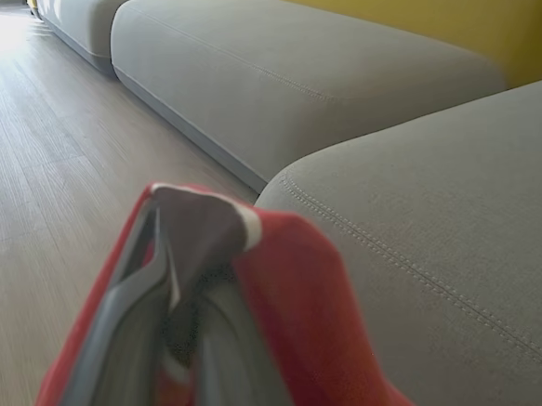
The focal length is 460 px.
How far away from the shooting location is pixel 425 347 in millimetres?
469

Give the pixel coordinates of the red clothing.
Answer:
(329, 337)

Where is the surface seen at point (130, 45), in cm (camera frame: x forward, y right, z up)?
(142.9, -46.4, 52.5)

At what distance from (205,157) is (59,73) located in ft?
3.190

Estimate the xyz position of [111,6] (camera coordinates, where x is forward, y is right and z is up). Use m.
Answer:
(1.606, -0.604, 0.754)

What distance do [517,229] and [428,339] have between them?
0.492 ft

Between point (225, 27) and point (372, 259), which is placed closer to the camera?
point (372, 259)

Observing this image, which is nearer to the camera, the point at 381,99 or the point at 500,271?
the point at 500,271

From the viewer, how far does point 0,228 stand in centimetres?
95.4

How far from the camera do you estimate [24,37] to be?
2284 mm

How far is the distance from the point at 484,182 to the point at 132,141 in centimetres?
104.3

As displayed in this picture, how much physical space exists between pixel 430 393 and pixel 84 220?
2.631 feet

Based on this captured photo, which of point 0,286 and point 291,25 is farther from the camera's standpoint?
point 291,25

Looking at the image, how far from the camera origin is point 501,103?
80.0 cm

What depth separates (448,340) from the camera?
0.454m

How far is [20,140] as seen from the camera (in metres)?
1.294

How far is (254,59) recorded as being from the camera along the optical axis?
0.992 m

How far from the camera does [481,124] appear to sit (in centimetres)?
71.1
